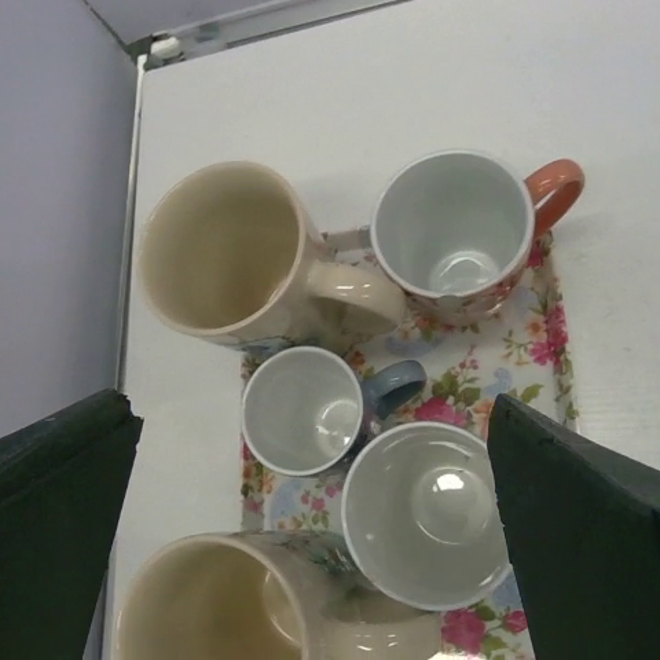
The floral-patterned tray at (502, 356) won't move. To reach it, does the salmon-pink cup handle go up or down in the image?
Down.
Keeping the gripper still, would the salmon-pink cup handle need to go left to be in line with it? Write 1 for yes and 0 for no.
1
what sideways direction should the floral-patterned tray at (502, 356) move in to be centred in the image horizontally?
Left.
